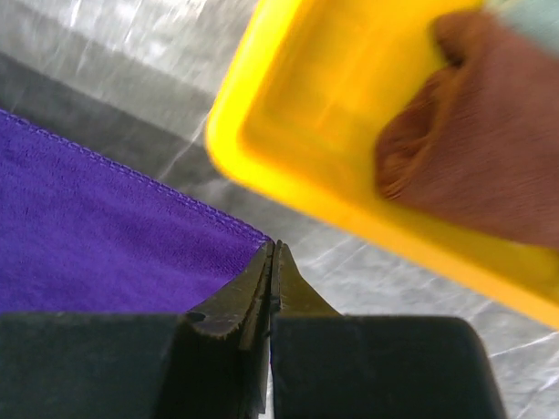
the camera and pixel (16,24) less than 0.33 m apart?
yep

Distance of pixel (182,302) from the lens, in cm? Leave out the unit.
23.5

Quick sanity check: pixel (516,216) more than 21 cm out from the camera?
nope

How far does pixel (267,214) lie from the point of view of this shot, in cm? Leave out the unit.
21.4

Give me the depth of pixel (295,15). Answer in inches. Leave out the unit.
4.5

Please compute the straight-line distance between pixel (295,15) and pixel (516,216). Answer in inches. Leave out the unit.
4.6

